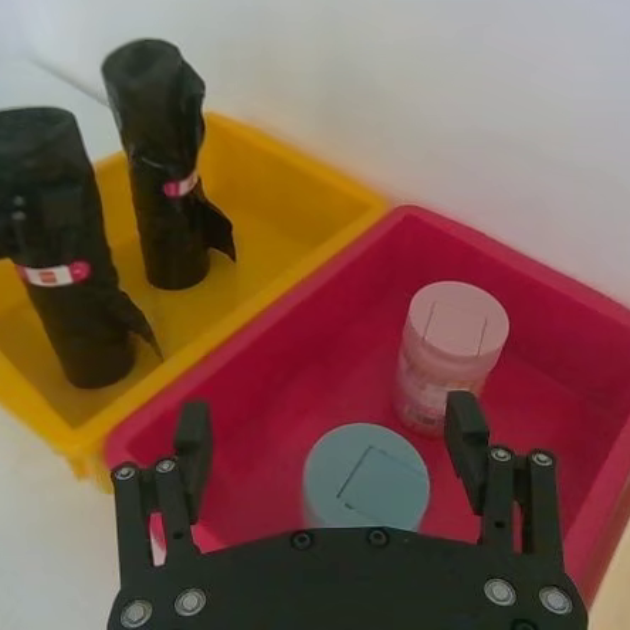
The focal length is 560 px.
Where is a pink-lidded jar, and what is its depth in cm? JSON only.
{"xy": [453, 352], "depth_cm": 26.1}
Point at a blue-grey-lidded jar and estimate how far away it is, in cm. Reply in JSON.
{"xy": [368, 481], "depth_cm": 21.1}
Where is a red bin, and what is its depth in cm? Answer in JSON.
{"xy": [588, 361], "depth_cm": 31.8}
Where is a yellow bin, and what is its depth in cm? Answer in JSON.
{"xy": [277, 190], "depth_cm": 41.1}
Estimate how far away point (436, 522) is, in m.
0.284
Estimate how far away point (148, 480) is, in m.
0.145
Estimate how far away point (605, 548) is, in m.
0.213
